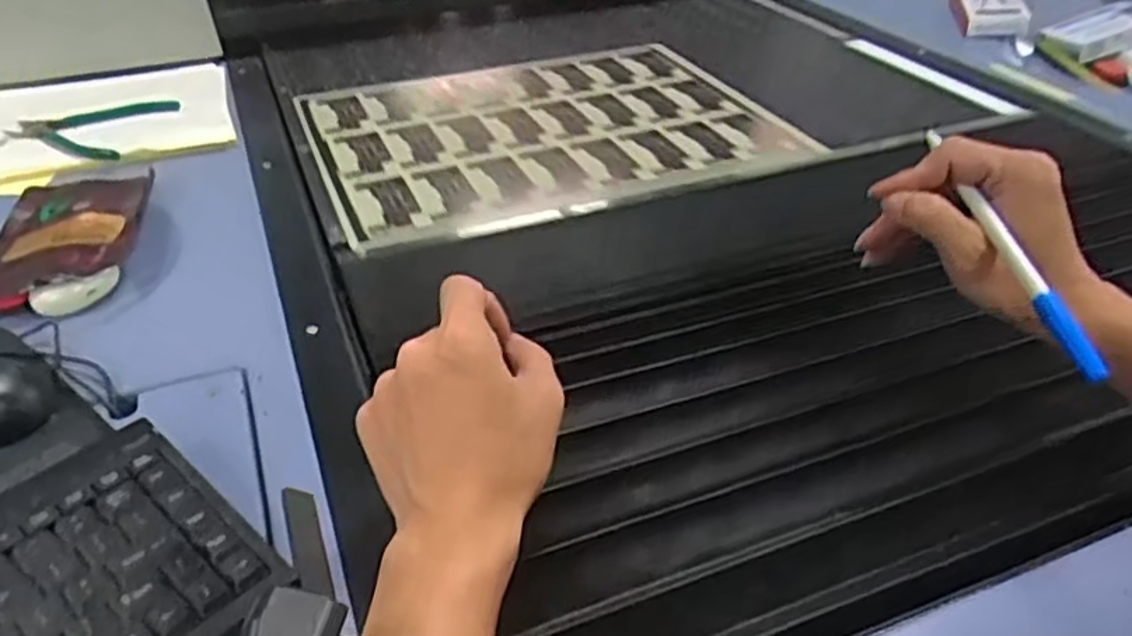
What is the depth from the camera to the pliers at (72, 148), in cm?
79.1
